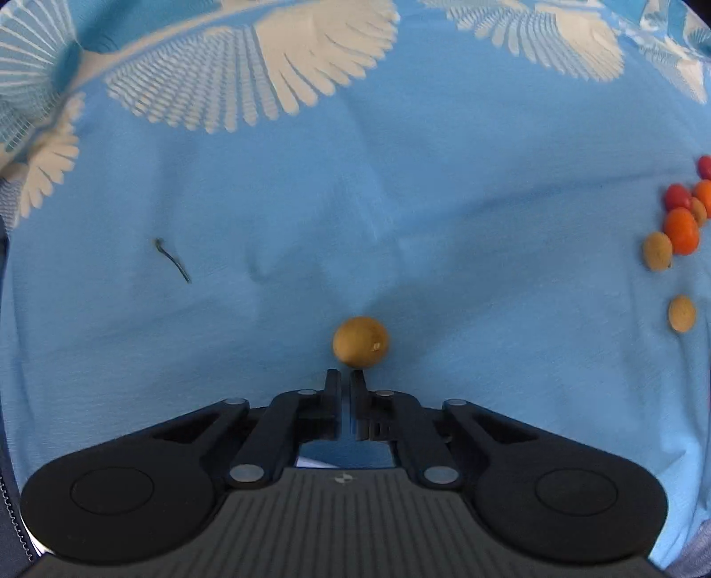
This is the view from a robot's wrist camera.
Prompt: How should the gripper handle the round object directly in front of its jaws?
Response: Grip it gently to avoid crushing

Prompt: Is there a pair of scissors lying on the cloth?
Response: No, there are no scissors visible on the cloth.

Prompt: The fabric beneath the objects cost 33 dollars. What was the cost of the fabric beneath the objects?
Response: 33 dollars

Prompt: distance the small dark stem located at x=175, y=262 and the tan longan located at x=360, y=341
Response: around 4.4 inches

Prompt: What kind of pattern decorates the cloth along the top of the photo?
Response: White fan or feather-like shapes

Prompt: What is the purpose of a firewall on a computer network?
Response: A firewall monitors network traffic and blocks connections that its rules do not permit.

